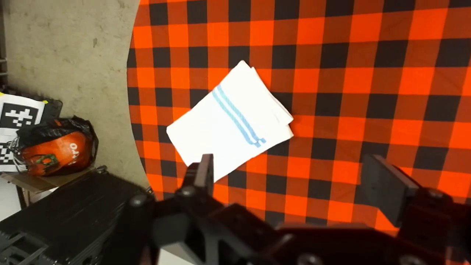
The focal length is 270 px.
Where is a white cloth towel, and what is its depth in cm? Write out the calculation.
Pixel: (234, 125)
Endpoints: (205, 97), (252, 157)
Size in pixels = √((252 - 205)² + (157 - 97)²) = 76 px
Actual size ≈ 15.0 cm
Depth = focal length × actual size / size in pixels = 270 × 15.0 / 76 = 53.3 cm
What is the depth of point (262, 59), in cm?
47.9
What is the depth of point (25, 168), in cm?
147.1
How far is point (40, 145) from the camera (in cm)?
144.5
